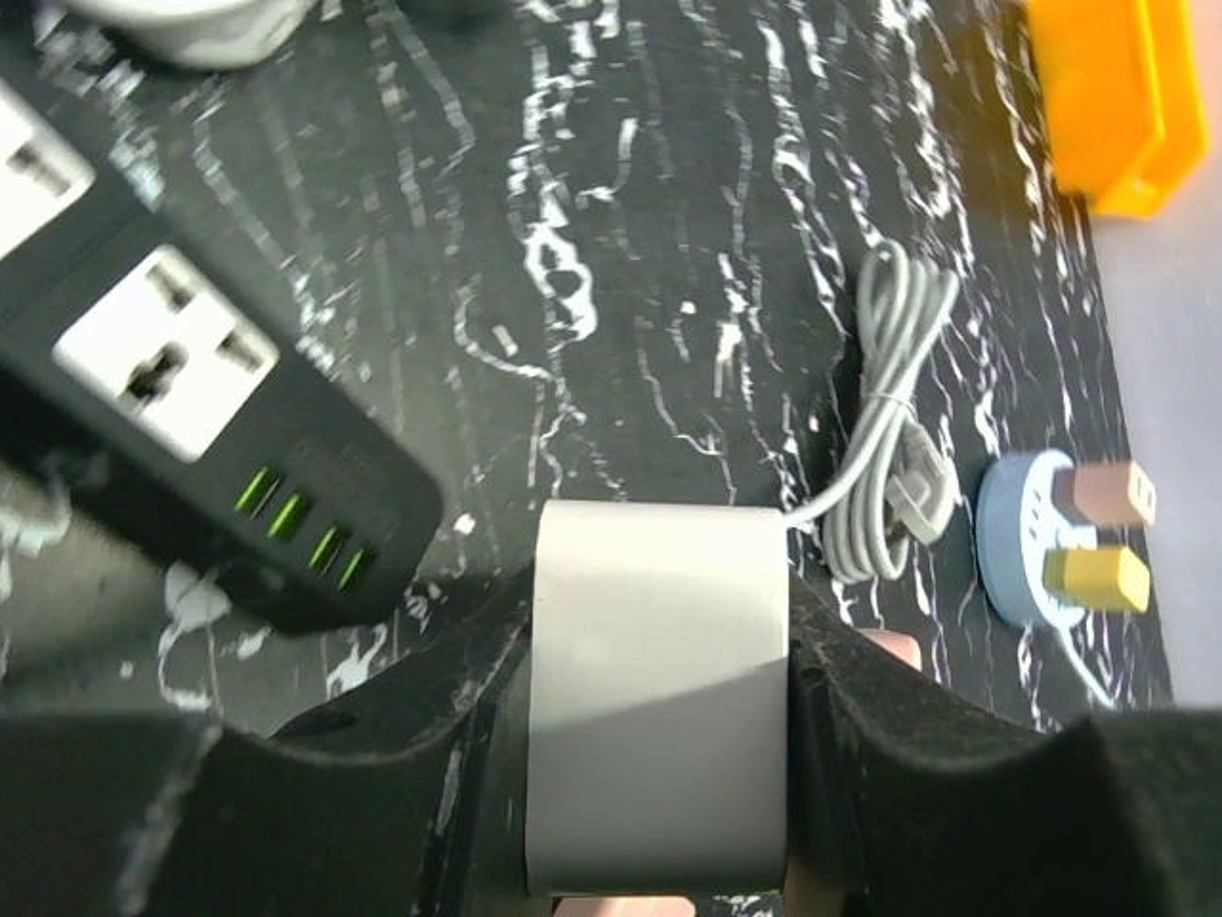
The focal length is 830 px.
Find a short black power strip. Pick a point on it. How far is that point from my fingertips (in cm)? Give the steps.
Where the fingertips would meet: at (665, 565), depth ≈ 14.9 cm
Short black power strip: at (128, 363), depth ≈ 16.7 cm
Ahead = object depth - fingertip depth = 16.7 - 14.9 = 1.8 cm
Right of the fingertips ≈ -11.0 cm
Down from the fingertips ≈ -3.9 cm
Distance = √(ahead² + right² + down²) = √(1.8² + (-11.0)² + (-3.9)²) = 11.8 cm
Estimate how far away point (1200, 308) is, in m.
0.669
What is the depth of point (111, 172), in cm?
17.0
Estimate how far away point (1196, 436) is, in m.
0.690
